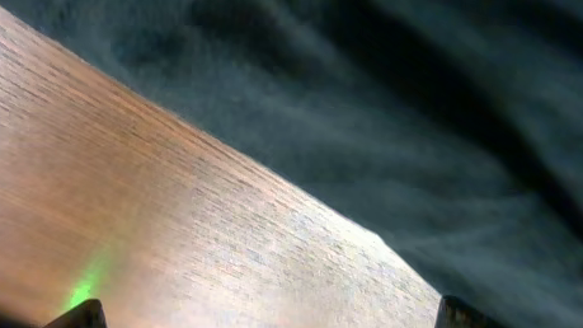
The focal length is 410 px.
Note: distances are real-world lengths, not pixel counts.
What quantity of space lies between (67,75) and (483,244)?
11.2cm

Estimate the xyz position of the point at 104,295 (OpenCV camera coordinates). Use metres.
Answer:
(-0.085, 0.060, 0.182)

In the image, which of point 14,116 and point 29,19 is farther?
point 14,116

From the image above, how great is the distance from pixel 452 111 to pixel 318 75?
30mm

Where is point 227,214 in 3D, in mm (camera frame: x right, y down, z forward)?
(-20, 16, 127)

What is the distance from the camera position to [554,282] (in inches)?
4.52

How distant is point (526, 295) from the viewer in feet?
0.39

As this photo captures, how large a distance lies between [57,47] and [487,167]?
10.1cm

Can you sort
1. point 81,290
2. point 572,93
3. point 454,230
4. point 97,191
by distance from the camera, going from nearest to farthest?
point 572,93 → point 454,230 → point 97,191 → point 81,290

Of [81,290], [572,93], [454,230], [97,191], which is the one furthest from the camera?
[81,290]

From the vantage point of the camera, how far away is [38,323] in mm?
220

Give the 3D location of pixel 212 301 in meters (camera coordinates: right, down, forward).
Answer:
(-0.033, 0.058, 0.172)

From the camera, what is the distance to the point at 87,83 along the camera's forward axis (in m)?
0.10

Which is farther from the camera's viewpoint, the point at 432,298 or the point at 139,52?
the point at 432,298

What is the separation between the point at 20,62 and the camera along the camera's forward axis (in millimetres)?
96

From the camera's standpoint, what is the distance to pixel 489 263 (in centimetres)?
11.3

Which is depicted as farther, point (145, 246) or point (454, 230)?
point (145, 246)

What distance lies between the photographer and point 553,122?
0.09 metres

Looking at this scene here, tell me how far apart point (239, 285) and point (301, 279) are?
0.03 m

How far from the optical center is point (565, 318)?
0.405 feet

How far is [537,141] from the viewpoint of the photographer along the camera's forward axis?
0.305 ft

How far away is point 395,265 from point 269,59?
8.3 centimetres
